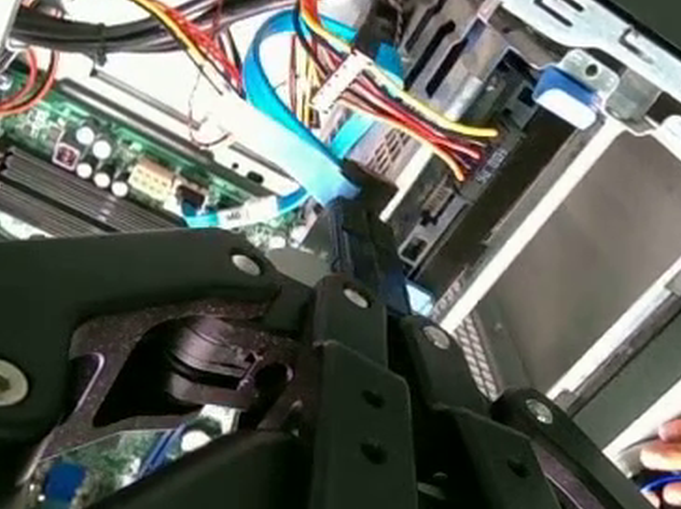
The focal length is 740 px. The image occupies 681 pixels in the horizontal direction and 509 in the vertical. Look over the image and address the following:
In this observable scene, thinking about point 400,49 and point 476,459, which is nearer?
point 476,459

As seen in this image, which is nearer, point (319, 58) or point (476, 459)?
point (476, 459)

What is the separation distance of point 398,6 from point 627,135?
0.107 m

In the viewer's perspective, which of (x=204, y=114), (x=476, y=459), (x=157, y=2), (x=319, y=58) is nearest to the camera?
(x=476, y=459)

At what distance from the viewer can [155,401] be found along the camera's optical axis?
10.6 centimetres

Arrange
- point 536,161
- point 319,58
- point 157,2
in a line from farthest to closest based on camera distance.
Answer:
1. point 157,2
2. point 536,161
3. point 319,58

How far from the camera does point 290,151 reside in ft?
0.513

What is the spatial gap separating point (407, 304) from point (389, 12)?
202 millimetres

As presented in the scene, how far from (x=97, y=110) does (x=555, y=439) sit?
0.289m

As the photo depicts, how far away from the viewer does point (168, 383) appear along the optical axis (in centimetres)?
10.8

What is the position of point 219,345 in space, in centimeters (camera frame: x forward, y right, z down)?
(11.0, -1.8, 1.4)

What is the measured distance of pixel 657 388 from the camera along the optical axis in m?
0.234

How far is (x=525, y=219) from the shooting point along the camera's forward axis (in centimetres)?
22.5

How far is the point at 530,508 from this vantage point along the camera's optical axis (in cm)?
8.8

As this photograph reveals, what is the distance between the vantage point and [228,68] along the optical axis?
0.897 ft

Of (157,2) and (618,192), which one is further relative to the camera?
(618,192)

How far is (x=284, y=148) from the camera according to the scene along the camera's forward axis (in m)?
0.156

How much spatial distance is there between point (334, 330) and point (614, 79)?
0.129 metres

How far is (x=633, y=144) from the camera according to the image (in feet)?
0.990

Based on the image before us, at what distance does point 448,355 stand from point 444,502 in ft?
0.122

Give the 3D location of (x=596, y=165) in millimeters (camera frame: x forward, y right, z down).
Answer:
(324, 109, -38)

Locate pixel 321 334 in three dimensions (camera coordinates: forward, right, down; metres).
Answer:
(0.108, -0.003, 0.012)

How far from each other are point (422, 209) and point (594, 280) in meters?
0.096
